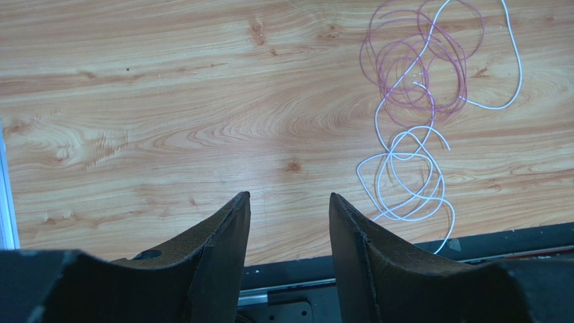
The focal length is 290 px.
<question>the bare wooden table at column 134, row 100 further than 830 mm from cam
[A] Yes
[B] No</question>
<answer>[B] No</answer>
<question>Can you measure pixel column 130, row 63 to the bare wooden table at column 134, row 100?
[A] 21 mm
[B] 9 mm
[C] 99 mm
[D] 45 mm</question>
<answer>[D] 45 mm</answer>
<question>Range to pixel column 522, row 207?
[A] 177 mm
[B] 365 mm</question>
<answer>[B] 365 mm</answer>
